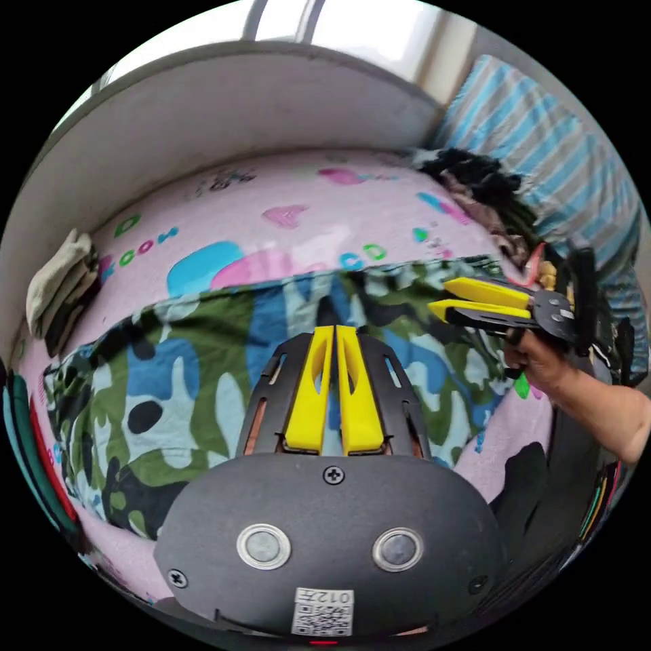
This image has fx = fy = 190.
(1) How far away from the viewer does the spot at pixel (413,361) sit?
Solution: It's roughly 246 millimetres from the lens.
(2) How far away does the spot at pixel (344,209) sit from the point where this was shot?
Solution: I'd say 394 millimetres.
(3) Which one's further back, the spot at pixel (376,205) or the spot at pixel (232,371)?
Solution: That would be the spot at pixel (376,205).
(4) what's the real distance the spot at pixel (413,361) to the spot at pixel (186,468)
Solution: Close to 313 millimetres.
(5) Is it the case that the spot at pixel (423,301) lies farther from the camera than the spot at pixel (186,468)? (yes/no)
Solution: Yes.
